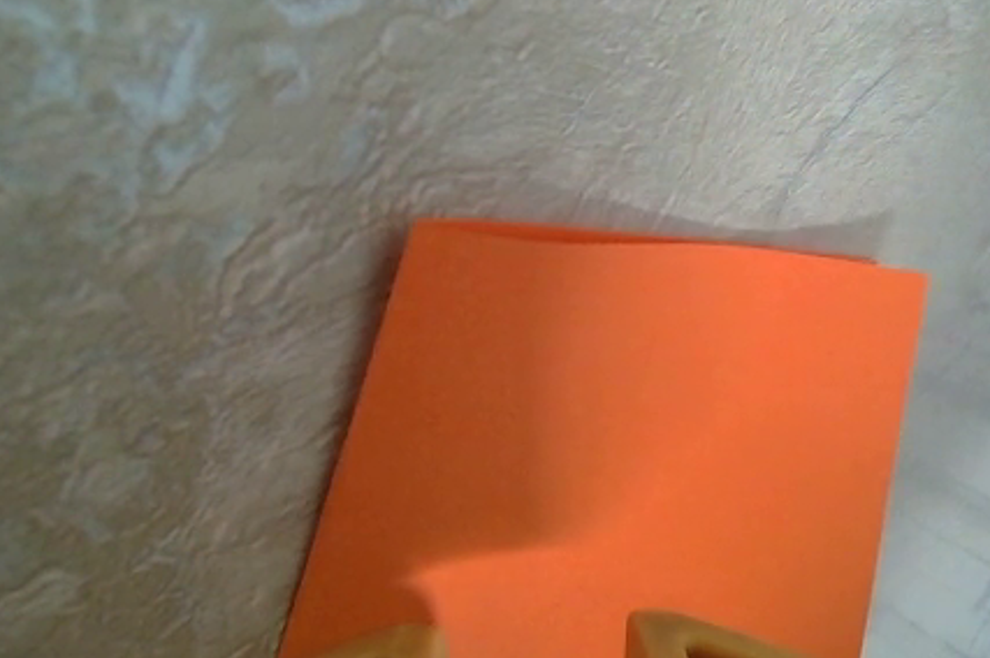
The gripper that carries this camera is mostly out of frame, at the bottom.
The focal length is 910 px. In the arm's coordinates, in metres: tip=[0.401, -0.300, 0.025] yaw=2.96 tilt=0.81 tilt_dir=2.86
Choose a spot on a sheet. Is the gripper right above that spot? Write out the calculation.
Sheet: at (645, 399)
Spot straight below the gripper: (488, 622)
Gap right in the image ≈ 0.024 m
Gap up in the image ≈ 0.018 m
Image right, in the arm's axes = (cos(yaw), sin(yaw)) = (cos(2.96), sin(2.96)) = (-0.984, 0.181)
Image up, in the arm's axes = (-sin(yaw), cos(yaw)) = (-0.181, -0.984)
Move = gap right × image right + gap up × image up = 0.024 × (-0.984, 0.181) + 0.018 × (-0.181, -0.984) = (-0.027, -0.013) m
Goal = tip + move = (0.401, -0.300) + (-0.027, -0.013) = (0.374, -0.313) m
Distance to move = √((-0.027)² + (-0.013)²) = 0.030 m
Lined up (within 0.02 m)? 0.030 ≥ 0.02, so no
